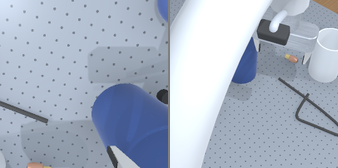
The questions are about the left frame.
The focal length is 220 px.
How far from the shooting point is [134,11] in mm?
254

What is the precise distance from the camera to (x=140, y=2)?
253mm

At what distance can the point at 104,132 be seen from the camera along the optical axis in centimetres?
22.0

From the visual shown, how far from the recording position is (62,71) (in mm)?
257

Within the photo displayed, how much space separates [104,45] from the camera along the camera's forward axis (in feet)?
0.846
